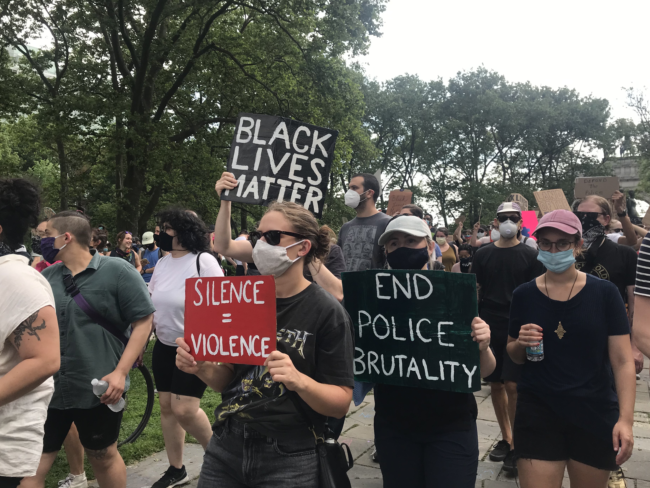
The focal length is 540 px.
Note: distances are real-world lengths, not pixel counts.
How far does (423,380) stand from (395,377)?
14 centimetres

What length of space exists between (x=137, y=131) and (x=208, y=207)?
5.43 meters

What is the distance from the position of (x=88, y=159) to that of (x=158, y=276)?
1535cm

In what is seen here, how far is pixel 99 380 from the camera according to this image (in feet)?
10.2

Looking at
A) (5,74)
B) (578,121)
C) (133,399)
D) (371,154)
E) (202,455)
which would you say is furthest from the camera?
(578,121)

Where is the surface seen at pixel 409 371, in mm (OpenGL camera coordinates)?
(396, -599, -2550)

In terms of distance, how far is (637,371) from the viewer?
4038 mm

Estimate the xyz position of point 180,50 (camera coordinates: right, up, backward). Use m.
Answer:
(-4.53, 6.04, -16.95)

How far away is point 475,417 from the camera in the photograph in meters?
2.66

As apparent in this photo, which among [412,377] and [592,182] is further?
[592,182]

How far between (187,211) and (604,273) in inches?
136

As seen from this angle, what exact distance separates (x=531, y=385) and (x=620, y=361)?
1.47ft

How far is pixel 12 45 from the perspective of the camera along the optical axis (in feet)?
55.7

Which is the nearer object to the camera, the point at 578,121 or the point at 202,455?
the point at 202,455

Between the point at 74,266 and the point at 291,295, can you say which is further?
the point at 74,266

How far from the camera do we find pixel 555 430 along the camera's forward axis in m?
2.76

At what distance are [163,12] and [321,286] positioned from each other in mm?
15345

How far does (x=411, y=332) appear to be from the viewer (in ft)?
8.46

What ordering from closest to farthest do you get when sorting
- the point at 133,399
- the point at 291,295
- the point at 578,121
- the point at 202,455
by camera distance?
1. the point at 291,295
2. the point at 202,455
3. the point at 133,399
4. the point at 578,121

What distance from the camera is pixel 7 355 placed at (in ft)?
7.21

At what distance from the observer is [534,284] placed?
3039 millimetres

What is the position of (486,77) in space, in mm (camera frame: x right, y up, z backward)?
(10746, 11029, -36051)

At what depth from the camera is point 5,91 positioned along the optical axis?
15642 mm
